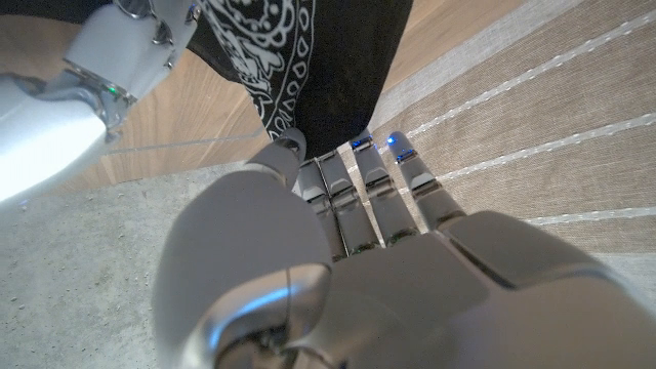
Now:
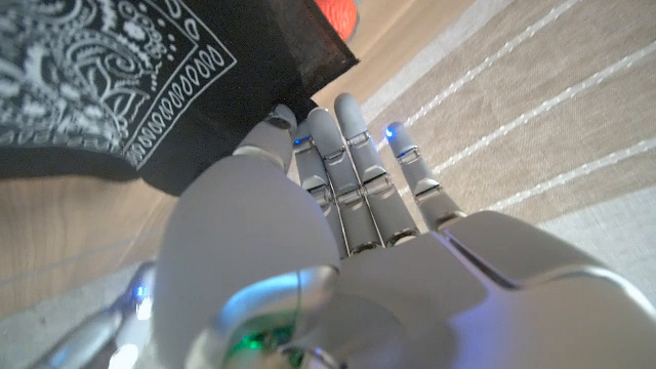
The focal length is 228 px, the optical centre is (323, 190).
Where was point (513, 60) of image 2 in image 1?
out of view
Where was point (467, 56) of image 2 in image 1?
out of view
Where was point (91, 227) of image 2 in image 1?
[178, 116]
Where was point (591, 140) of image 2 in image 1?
out of view
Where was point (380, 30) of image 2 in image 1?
out of view
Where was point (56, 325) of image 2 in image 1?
[154, 200]
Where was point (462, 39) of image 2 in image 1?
out of view
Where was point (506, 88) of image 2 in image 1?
out of view
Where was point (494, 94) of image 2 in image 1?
out of view
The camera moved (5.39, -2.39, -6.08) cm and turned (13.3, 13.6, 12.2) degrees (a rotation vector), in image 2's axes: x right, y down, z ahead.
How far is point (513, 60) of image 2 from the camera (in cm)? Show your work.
In image 1: out of view, so can't triangulate
Depth ≈ 38.1 cm
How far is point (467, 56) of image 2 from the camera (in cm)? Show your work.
In image 1: out of view, so can't triangulate
Depth ≈ 41.4 cm
